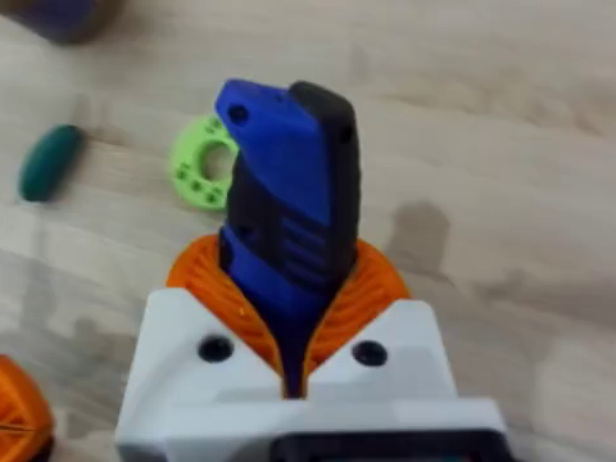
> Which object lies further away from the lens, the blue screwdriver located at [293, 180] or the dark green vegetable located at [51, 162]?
the dark green vegetable
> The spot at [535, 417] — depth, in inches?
13.9 inches
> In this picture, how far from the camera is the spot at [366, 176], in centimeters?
40.6 centimeters
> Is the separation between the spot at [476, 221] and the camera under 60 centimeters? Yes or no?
yes
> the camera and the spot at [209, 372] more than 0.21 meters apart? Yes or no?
no
